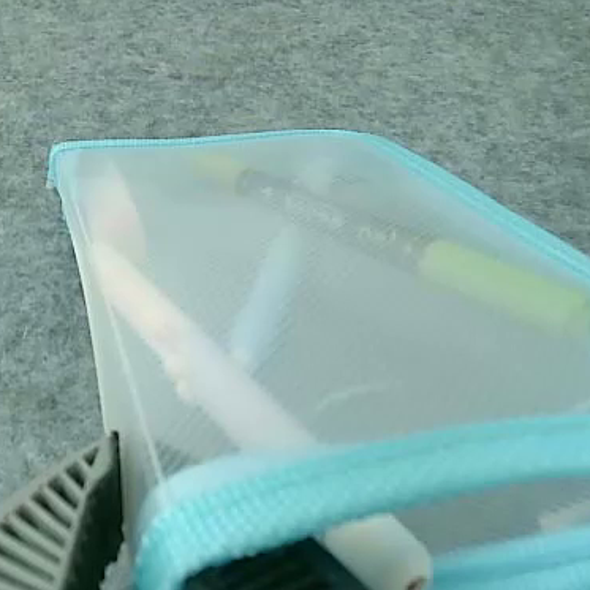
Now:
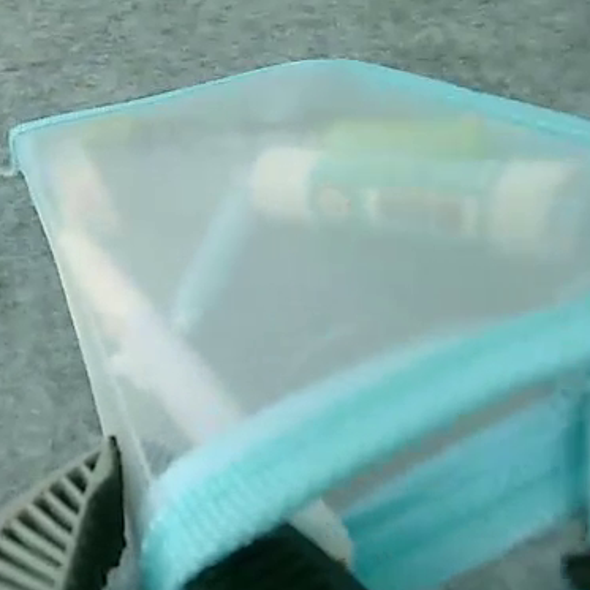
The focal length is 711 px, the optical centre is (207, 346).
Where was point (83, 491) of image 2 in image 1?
on the gripper
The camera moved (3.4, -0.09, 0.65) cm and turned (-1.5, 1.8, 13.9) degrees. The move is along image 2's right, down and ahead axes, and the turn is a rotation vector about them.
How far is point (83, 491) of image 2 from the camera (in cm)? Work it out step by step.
Same point in image 1: it moves with the camera, so can't triangulate
Depth ≈ 11.2 cm
